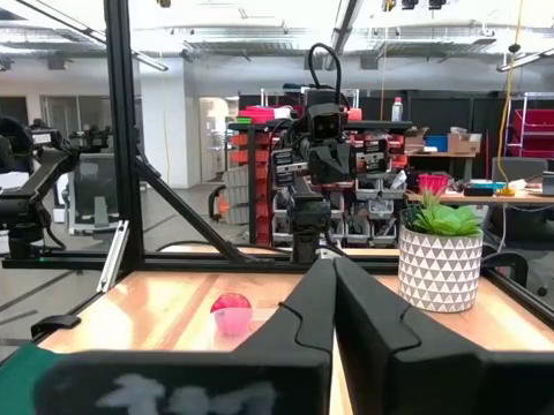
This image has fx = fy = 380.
camera to the surface at (432, 297) distance pls
Approximately 0.590 m.

Checking: how far is the surface at (313, 301) from my camera right now?
Approximately 0.075 m.

How much further from the camera does the surface at (161, 40) appear to be than the surface at (96, 390)?
Approximately 4.985 m.

If I'm looking through this camera, how far away is the surface at (68, 256)?
Approximately 0.832 m.

What's the length of the vector from the surface at (68, 256) to the surface at (313, 301)?
Approximately 0.890 m.

Does the surface at (12, 217) lie beyond 0.5 m of the camera?
Yep.

How far does the surface at (161, 40) sit from the surface at (12, 217)?
Approximately 4.890 m.

Based on this photo, what's the distance between the surface at (432, 297) and the surface at (96, 390)?
Approximately 0.629 m.

